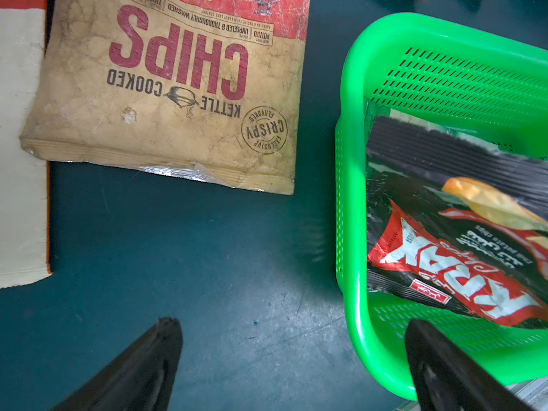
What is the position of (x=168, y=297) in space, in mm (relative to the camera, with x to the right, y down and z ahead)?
(-89, 73, 217)

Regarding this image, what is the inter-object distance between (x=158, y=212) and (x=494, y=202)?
0.775 ft

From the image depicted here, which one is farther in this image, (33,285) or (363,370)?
(363,370)

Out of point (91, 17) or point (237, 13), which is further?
point (237, 13)

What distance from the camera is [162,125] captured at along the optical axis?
0.21m

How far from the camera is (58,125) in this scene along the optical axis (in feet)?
0.65

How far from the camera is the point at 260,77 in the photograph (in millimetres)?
229

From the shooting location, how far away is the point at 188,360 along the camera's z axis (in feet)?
0.71

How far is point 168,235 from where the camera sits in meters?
0.22

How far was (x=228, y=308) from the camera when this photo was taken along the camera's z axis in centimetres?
22.6

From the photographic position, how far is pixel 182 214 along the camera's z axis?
222 millimetres

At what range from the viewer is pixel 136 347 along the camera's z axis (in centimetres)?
8.4

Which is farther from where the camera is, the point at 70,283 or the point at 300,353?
the point at 300,353

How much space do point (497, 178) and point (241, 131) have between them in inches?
7.43

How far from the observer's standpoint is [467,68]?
7.66 inches

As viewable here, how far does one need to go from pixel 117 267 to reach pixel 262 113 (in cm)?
17.6

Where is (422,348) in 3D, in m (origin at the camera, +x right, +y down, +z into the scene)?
(0.055, 0.049, 0.085)

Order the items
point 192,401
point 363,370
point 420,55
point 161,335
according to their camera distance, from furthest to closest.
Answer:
point 363,370
point 192,401
point 420,55
point 161,335

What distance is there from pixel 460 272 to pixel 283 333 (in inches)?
6.41

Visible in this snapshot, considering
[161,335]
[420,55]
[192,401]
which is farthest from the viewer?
[192,401]

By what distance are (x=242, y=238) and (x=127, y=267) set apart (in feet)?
0.31

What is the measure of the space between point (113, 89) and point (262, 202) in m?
0.15

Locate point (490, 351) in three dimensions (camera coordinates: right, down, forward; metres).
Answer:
(0.171, 0.108, 0.178)
